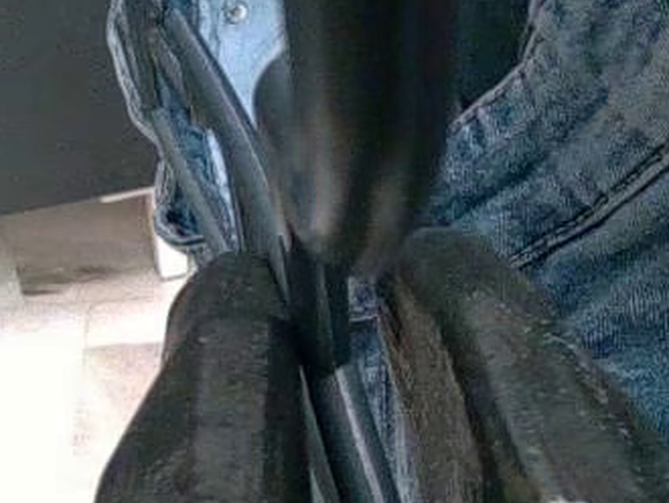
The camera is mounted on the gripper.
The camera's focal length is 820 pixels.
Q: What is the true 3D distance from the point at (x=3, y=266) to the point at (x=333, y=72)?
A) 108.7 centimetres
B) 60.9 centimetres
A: A
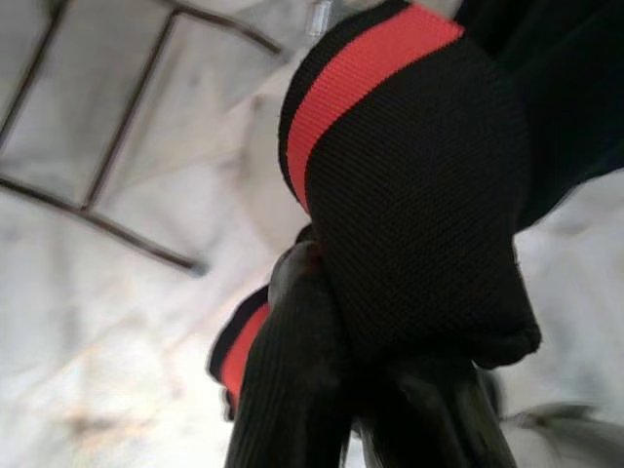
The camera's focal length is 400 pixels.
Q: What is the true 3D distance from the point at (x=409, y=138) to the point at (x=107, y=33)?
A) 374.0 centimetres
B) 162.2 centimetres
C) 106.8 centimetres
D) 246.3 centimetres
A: C
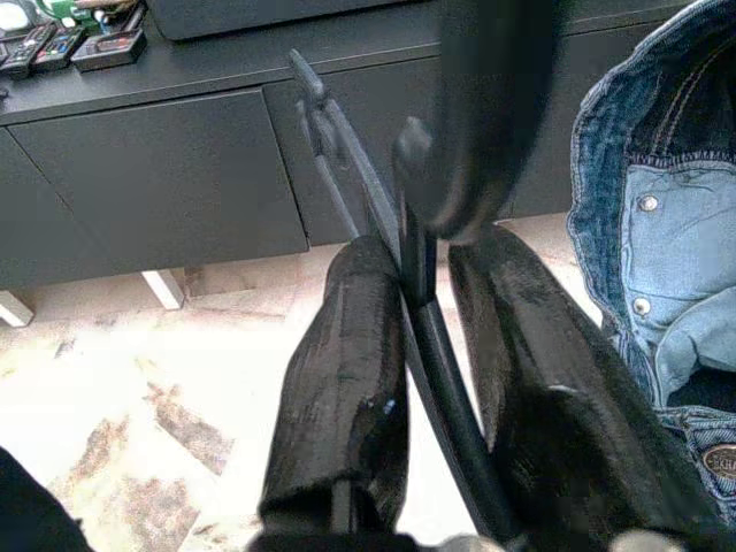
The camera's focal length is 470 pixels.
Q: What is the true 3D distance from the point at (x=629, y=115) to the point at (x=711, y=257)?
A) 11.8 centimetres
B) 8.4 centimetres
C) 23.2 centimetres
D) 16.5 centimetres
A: B
